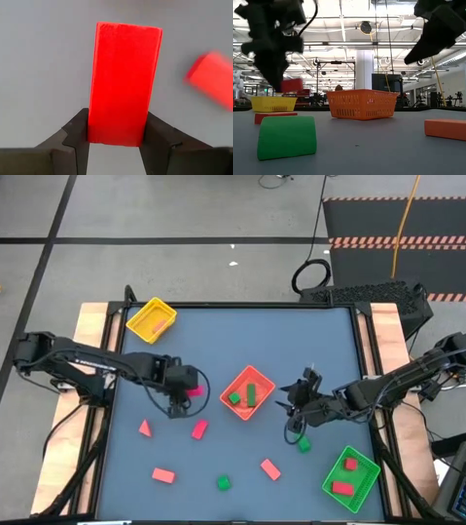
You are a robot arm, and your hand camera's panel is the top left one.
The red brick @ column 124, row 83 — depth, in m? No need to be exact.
0.08 meters, roughly.
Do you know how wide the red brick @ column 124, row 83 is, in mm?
It's about 30 millimeters across.
